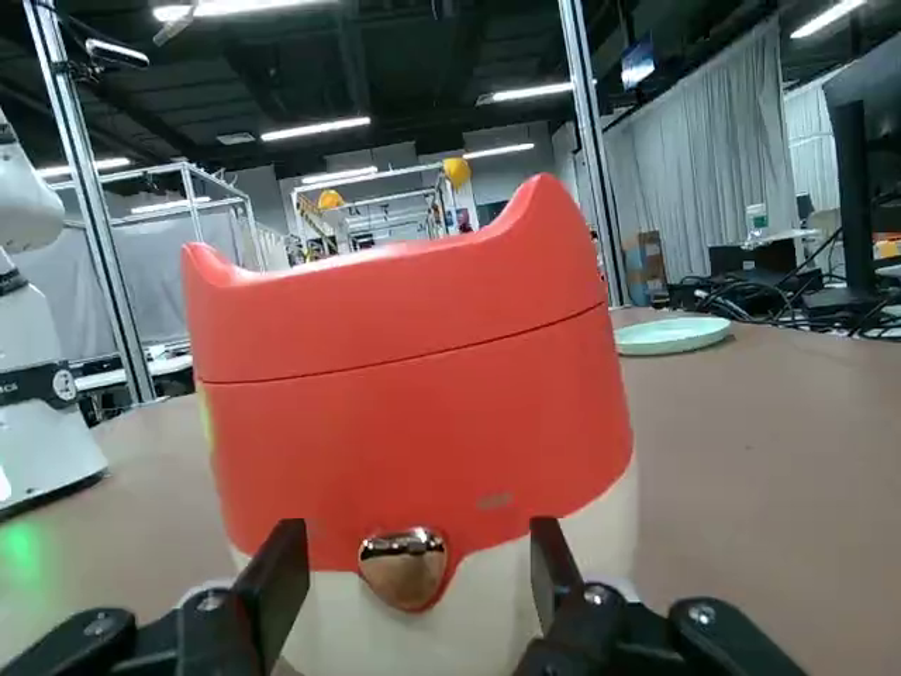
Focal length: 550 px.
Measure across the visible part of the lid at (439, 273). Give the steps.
True size ≈ 14.7 cm
Opposite edges: (189, 323), (592, 244)
Size in the image = √((592 - 189)² + (323 - 244)²) = 411 px
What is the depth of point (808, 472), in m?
0.356
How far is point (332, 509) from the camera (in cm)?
17.1
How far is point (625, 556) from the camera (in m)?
0.203
